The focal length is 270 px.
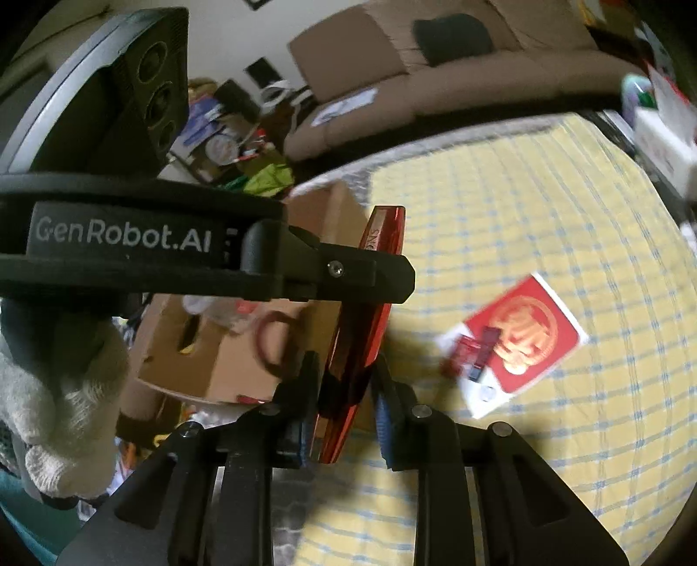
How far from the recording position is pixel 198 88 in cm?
127.9

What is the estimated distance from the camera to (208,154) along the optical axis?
1.434 meters

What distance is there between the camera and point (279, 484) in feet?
0.863

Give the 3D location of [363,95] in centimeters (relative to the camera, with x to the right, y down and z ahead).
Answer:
(9.8, -90.9, 101.9)

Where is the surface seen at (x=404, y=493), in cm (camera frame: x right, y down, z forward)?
(5.9, 19.7, 19.4)

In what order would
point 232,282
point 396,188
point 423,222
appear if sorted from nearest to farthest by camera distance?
point 232,282
point 423,222
point 396,188

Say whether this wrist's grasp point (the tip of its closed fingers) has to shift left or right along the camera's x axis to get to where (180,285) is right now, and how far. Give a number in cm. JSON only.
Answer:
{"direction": "left", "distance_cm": 4.2}

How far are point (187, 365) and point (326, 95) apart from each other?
1575 mm

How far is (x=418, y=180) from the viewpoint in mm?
446

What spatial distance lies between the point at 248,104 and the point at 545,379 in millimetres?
1880

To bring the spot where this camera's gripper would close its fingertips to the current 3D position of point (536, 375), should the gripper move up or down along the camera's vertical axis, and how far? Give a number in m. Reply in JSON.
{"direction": "down", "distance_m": 0.046}

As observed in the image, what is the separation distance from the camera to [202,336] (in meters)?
0.428

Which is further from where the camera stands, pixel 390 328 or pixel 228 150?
pixel 228 150

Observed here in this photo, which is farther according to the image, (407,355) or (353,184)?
(353,184)

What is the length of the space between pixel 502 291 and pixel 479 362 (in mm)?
86

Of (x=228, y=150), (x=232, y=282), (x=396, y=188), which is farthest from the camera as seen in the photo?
(x=228, y=150)

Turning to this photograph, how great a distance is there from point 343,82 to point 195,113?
98.6cm

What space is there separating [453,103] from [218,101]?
1446mm

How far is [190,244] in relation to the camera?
0.192 feet

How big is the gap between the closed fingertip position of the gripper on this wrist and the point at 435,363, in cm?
16.7

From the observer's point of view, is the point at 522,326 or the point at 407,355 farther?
the point at 407,355

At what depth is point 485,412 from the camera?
205 mm

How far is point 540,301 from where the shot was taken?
0.746 feet

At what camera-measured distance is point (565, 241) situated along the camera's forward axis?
0.239 m

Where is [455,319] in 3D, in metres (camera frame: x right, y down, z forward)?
(0.124, 0.035, 0.274)

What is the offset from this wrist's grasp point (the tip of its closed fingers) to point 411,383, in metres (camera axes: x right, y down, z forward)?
(0.070, 0.063, 0.131)

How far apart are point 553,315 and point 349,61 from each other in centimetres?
155.6
